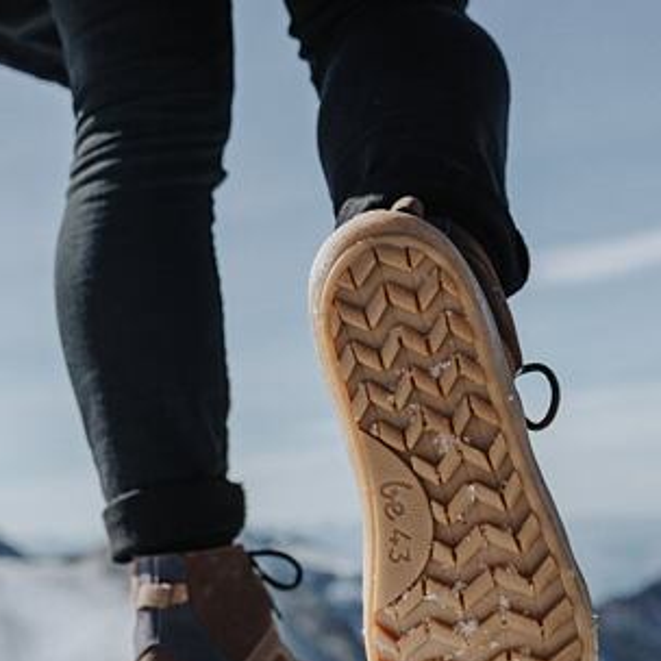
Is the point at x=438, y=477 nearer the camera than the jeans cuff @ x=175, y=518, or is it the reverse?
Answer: point at x=438, y=477
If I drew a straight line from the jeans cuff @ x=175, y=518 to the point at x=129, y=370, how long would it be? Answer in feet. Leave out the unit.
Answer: 0.5
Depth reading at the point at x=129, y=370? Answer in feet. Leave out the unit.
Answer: 6.2
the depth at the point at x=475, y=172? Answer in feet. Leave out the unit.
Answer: 5.6
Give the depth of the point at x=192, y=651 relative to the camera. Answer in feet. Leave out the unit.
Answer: 6.5
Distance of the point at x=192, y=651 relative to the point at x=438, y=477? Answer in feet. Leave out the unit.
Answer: 1.5
